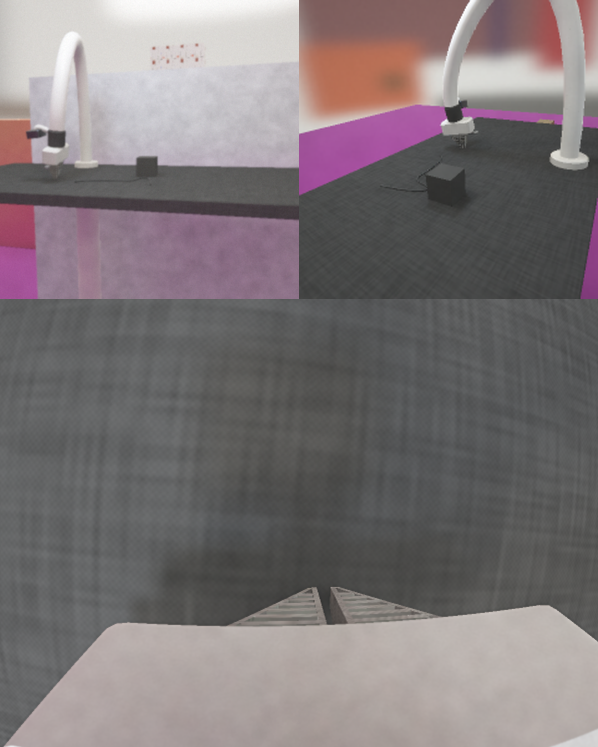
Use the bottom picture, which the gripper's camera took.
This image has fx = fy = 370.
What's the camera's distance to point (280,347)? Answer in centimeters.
About 12.1 centimeters.
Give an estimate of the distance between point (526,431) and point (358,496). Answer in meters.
Approximately 0.089 meters.
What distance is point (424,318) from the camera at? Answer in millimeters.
I'd say 129 millimeters.
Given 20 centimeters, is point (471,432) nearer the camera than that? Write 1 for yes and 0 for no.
1
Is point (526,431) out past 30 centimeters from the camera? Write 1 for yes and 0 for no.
0
